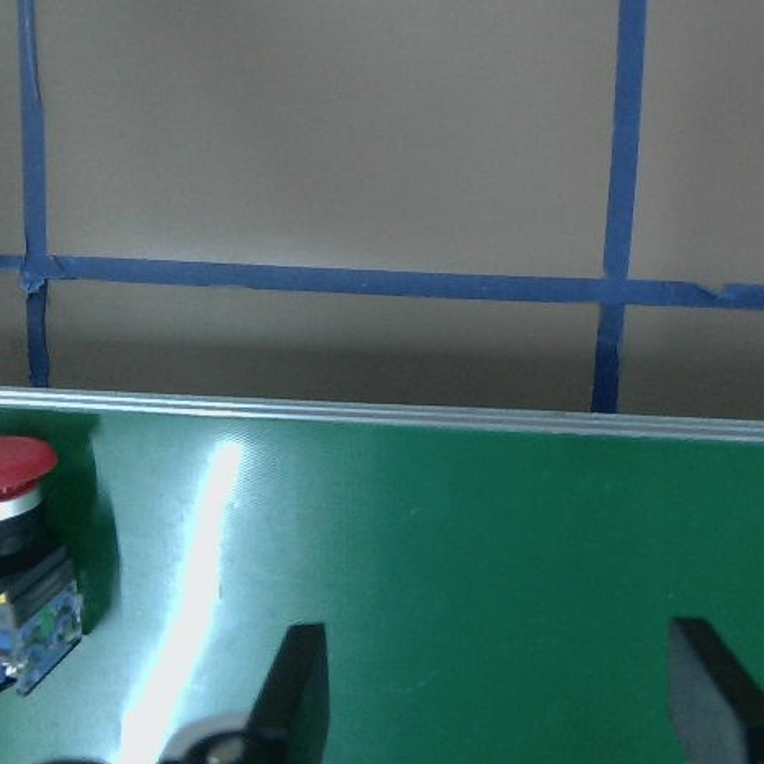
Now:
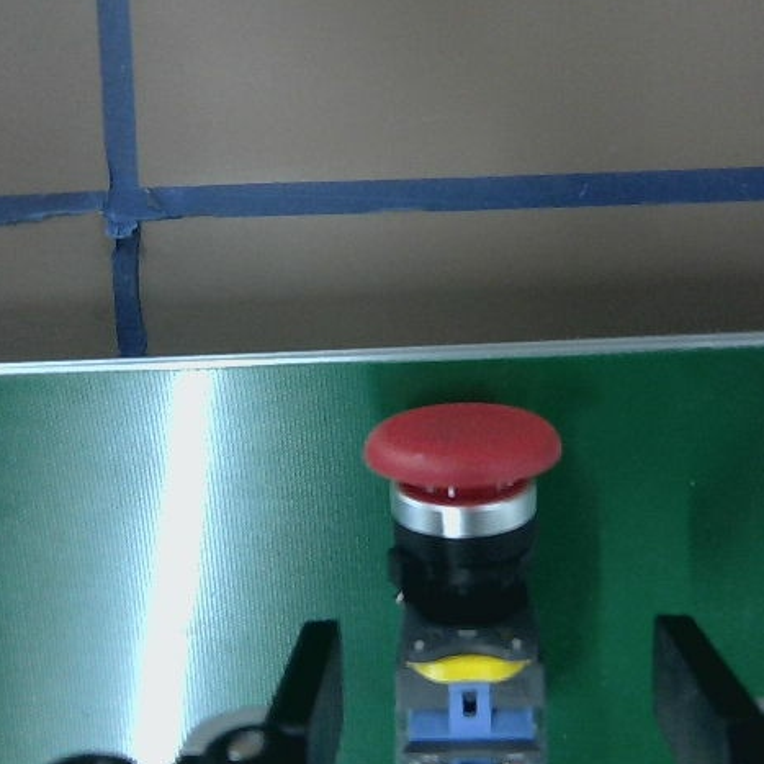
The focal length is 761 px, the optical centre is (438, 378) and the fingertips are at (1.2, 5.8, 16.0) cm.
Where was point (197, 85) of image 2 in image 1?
[90, 184]
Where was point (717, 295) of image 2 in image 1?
[461, 368]
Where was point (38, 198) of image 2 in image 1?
out of view
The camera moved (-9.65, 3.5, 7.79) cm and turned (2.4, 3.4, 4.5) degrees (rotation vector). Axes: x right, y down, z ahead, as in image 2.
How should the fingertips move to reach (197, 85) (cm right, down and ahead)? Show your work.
Match in image 1: (90, 184)
Lens distortion: small
With the camera's turn undone = (90, 184) rotated by (-2.4, -3.4, -4.5) degrees = (24, 242)
Disparity in x = 24 − 197 = -173 px
Pixels from centre = 24 − 438 = -414 px
Depth = (focal length × move right − pixels from centre × move ahead) ÷ disparity = (761 × (-9.65) − (-414) × 7.79) ÷ (-173) = (-7343.65 − (-3225.06)) ÷ (-173) = -4118.59 ÷ (-173) = 23.8 cm
Right of the camera = (x − centre x) × depth ÷ focal length = (197 − 438) × 23.8 ÷ 761 = -7.5 cm
Down from the camera = (y − centre y) × depth ÷ focal length = (85 − 378) × 23.8 ÷ 761 = -9.2 cm
From the fingertips = (right, down, depth) − fingertips = (-7.5, -9.2, 23.8) − (1.2, 5.8, 16.0) = (-8.7, -15.0, 7.8) cm
Would closing now pinch that exact spot? no
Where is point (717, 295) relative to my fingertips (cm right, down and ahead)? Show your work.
Match in image 1: (461, 368)
Lens distortion: small
With the camera's turn undone = (461, 368) rotated by (-2.4, -3.4, -4.5) degrees = (416, 400)
Disparity in x = 416 − 717 = -301 px
Pixels from centre = 416 − 438 = -22 px
Depth = (focal length × move right − pixels from centre × move ahead) ÷ disparity = (761 × (-9.65) − (-22) × 7.79) ÷ (-301) = (-7343.65 − (-171.38)) ÷ (-301) = -7172.27 ÷ (-301) = 23.8 cm
Right of the camera = (x − centre x) × depth ÷ focal length = (717 − 438) × 23.8 ÷ 761 = 8.7 cm
Down from the camera = (y − centre y) × depth ÷ focal length = (295 − 378) × 23.8 ÷ 761 = -2.6 cm
From the fingertips = (right, down, depth) − fingertips = (8.7, -2.6, 23.8) − (1.2, 5.8, 16.0) = (7.5, -8.4, 7.8) cm
Would closing now pinch that exact spot? no
